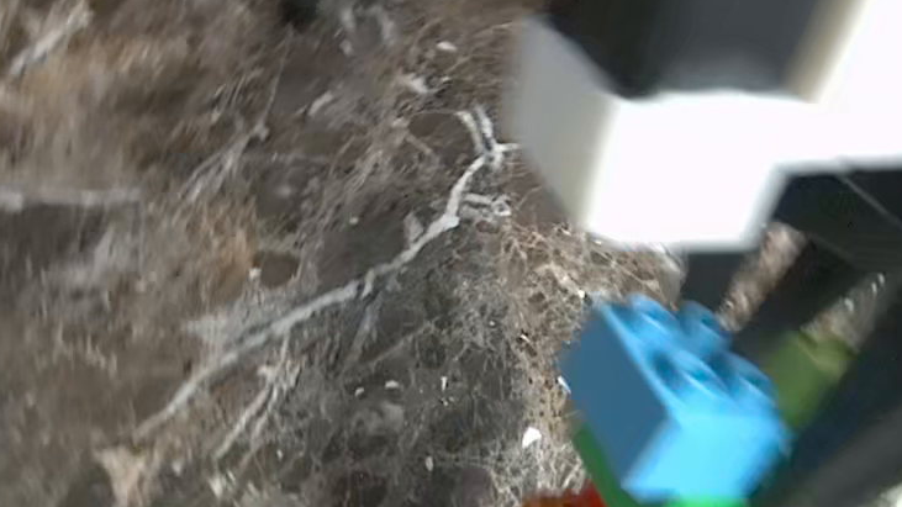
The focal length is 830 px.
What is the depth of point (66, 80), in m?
0.336
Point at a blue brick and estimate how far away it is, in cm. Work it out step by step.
Location: (673, 399)
Endpoints: (598, 443), (742, 360)
Size in the image = √((742 − 598)² + (443 − 360)²) = 166 px
Actual size ≈ 3.3 cm
Distance from the camera = focal length × actual size ÷ size in the image = 830 × 3.3 ÷ 166 = 16.5 cm
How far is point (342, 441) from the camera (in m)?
0.288
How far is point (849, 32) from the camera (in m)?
0.107
